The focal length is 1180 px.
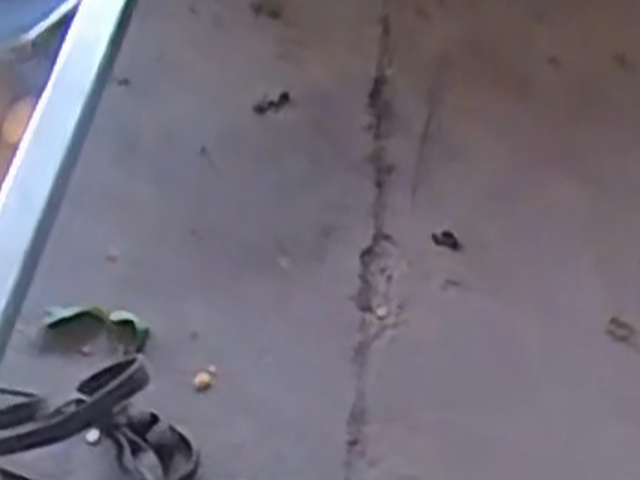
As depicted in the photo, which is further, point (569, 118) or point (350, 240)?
point (569, 118)

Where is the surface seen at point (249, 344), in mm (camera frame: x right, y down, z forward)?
(-60, 88, 995)

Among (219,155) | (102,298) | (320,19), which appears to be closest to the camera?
(102,298)

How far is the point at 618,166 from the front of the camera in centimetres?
123.9

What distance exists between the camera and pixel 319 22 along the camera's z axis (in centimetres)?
127.0

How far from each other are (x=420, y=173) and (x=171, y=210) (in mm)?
245

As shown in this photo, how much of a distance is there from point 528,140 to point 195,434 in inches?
18.74

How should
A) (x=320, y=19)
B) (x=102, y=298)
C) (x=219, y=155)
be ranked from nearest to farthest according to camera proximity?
(x=102, y=298)
(x=219, y=155)
(x=320, y=19)

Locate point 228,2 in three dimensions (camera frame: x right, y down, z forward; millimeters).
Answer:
(-98, -254, 1283)

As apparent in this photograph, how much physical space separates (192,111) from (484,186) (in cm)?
29.3

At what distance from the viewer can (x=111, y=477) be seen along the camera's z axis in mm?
884

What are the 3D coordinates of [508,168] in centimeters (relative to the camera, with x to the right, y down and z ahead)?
(18.5, -7.0, 117.6)

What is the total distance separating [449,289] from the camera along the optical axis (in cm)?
109.5

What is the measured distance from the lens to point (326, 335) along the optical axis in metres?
1.010

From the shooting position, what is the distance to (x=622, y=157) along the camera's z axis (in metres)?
1.246

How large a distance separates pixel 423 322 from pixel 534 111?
0.286 meters

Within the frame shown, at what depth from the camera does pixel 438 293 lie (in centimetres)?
108.8

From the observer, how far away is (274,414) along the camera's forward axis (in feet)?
3.083

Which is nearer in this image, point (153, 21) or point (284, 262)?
point (284, 262)

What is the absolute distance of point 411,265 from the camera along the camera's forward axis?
109.3 cm

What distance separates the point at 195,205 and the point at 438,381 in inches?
10.94

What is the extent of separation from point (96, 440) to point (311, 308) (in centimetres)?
22.8
